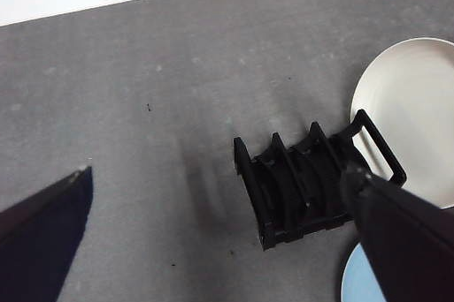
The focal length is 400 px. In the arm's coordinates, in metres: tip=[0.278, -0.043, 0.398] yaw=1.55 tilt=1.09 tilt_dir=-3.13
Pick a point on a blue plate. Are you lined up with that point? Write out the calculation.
Blue plate: at (360, 292)
Where the gripper would land, going straight down: below the image
Error right in the image ≈ 0.133 m
Error up in the image ≈ 0.072 m
Image right, in the arm's axes = (cos(yaw), sin(yaw)) = (cos(1.55), sin(1.55)) = (0.021, 1.000)
Image up, in the arm's axes = (-sin(yaw), cos(yaw)) = (-1.000, 0.021)
Move = error right * image right + error up * image up = 0.133 * (0.021, 1.000) + 0.072 * (-1.000, 0.021) = (-0.069, 0.135) m
New position = tip + move = (0.278, -0.043) + (-0.069, 0.135) = (0.209, 0.092) m
Length of the move = sqrt((-0.069)^2 + 0.135^2) = 0.152 m
Lined up (within 0.02 m)? 0.152 >= 0.02, so no
